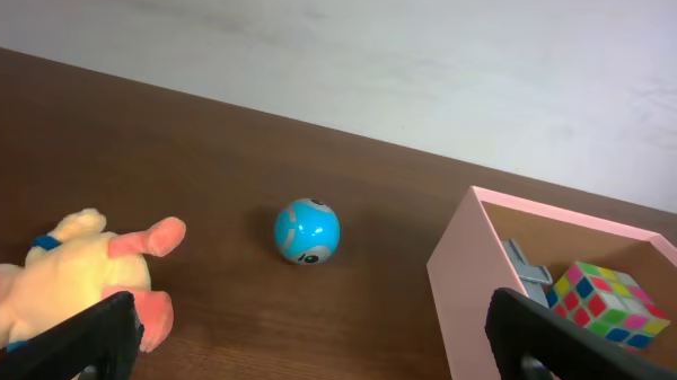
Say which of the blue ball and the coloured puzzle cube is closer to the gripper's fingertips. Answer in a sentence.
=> Considering the blue ball and the coloured puzzle cube, the one nearest the gripper tips turns out to be the blue ball.
